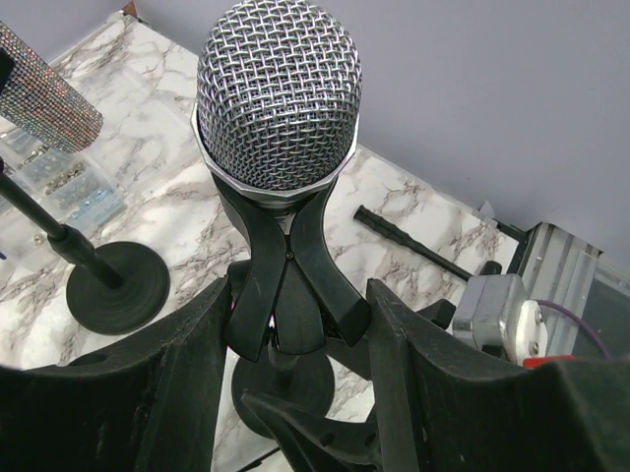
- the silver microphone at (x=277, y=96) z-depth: 95 mm
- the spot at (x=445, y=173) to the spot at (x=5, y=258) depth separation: 151 mm
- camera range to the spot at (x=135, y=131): 533 mm
